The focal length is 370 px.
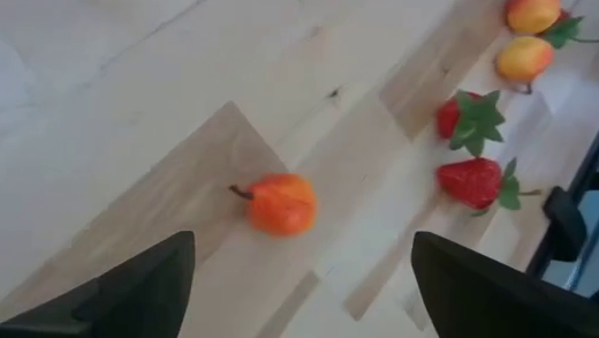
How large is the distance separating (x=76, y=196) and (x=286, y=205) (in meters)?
0.084

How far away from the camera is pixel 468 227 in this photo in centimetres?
25.4

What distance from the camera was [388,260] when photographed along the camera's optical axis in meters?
0.218

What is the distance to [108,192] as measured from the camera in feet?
0.480

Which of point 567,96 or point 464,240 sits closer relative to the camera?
point 464,240

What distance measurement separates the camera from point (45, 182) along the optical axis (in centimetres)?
13.5

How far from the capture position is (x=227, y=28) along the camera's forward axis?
0.584 ft

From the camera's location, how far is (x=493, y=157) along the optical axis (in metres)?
0.273

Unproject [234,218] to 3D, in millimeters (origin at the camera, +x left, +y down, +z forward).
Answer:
(31, 23, 173)

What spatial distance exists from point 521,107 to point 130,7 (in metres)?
0.277

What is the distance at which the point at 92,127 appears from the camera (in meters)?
0.145

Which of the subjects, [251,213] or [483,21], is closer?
[251,213]

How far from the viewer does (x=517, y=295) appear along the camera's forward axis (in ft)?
0.227

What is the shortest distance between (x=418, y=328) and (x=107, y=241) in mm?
183

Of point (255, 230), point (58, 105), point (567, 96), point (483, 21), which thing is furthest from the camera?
point (567, 96)

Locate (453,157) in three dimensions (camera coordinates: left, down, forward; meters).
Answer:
(-0.100, -0.007, 0.251)

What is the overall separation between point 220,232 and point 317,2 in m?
0.132
